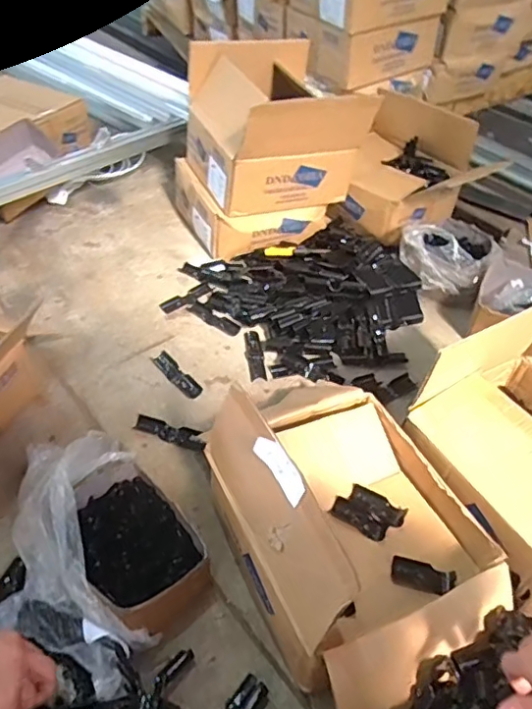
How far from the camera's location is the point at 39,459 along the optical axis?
805mm

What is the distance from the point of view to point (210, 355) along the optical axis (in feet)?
3.63

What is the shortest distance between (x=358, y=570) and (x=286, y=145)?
822mm

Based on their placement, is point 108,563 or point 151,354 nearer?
point 108,563

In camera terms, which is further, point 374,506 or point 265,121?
point 265,121

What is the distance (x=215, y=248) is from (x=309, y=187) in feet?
0.84

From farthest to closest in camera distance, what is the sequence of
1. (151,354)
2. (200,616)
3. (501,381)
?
1. (151,354)
2. (501,381)
3. (200,616)

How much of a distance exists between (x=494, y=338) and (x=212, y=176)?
69.3 cm

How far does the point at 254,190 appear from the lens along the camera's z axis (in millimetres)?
1207

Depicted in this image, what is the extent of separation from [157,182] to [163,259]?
37.7cm

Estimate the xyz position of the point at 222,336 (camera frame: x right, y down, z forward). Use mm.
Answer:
(-89, -37, 1144)

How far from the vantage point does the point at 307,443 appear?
848 millimetres

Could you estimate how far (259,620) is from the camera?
76.3 cm

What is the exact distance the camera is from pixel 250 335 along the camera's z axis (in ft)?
3.75

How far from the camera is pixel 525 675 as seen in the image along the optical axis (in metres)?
0.52

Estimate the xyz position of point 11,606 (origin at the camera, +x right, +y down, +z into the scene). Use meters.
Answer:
(-0.324, 0.320, 0.712)

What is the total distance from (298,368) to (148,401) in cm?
29.1

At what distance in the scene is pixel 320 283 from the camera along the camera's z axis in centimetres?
118.9

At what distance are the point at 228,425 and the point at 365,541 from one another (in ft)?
0.81

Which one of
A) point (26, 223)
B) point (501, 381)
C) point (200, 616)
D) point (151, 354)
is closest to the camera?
point (200, 616)

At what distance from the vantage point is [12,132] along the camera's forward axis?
1330 mm

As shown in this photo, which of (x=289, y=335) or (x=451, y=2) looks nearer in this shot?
(x=289, y=335)

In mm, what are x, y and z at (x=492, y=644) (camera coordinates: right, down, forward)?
(271, 348, 672)
